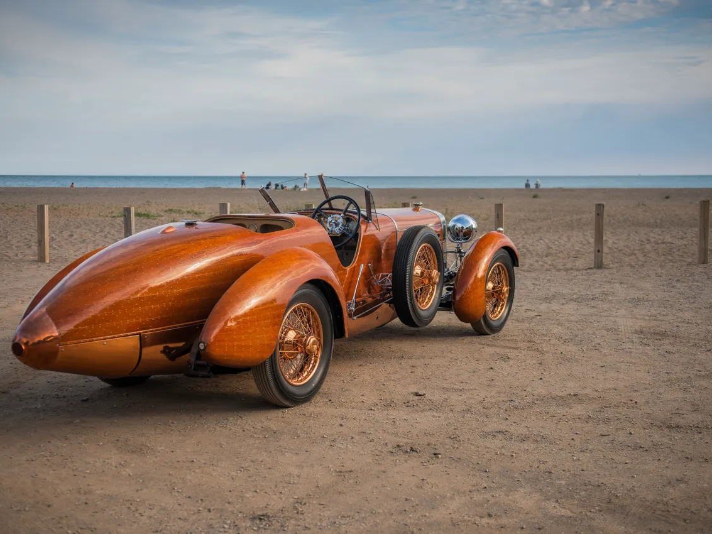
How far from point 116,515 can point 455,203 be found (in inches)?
1157

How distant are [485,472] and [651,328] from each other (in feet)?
15.0

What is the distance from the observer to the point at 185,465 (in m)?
4.06

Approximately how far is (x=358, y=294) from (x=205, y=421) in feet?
6.75

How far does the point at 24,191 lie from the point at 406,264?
38612 mm

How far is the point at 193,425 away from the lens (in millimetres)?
4779

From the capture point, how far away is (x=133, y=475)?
3.92m

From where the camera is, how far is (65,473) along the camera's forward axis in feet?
12.9

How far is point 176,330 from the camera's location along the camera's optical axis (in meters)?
4.63

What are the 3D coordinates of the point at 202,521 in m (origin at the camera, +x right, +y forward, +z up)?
(-0.74, 3.37, -1.23)

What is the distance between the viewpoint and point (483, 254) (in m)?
7.25

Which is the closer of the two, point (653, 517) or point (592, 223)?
point (653, 517)

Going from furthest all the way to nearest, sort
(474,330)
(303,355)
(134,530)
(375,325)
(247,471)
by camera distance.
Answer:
(474,330) > (375,325) > (303,355) > (247,471) > (134,530)

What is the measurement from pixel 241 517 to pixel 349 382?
99.3 inches

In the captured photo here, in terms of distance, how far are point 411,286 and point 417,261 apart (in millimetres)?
497

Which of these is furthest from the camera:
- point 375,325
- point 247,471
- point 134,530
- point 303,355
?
point 375,325

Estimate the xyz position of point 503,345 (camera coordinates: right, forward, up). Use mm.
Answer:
(1496, 7132, -803)

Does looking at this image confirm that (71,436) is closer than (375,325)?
Yes

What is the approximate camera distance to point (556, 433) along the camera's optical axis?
457cm

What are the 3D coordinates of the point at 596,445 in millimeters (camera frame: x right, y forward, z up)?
(1498, 4366, -1113)

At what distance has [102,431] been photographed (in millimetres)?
4648

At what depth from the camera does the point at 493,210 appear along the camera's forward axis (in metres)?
26.7
